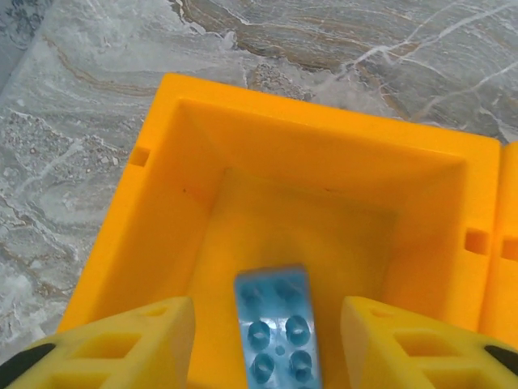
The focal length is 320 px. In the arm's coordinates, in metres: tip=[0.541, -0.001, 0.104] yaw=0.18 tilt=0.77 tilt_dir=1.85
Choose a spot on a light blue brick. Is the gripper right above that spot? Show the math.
Light blue brick: at (275, 324)
Spot straight below the gripper: (278, 309)
Error right in the picture ≈ -0.002 m
Error up in the picture ≈ -0.006 m
Picture right, in the arm's axes = (cos(yaw), sin(yaw)) = (cos(0.18), sin(0.18)) = (0.984, 0.179)
Picture up, in the arm's axes = (-sin(yaw), cos(yaw)) = (-0.179, 0.984)
Move = error right · picture right + error up · picture up = -0.002 · (0.984, 0.179) + (-0.006) · (-0.179, 0.984) = (-0.001, -0.006) m
New position = tip + move = (0.541, -0.001) + (-0.001, -0.006) = (0.540, -0.007) m
Length of the move = √((-0.001)² + (-0.006)²) = 0.006 m
Lined up (within 0.02 m)? 0.006 < 0.02, so yes
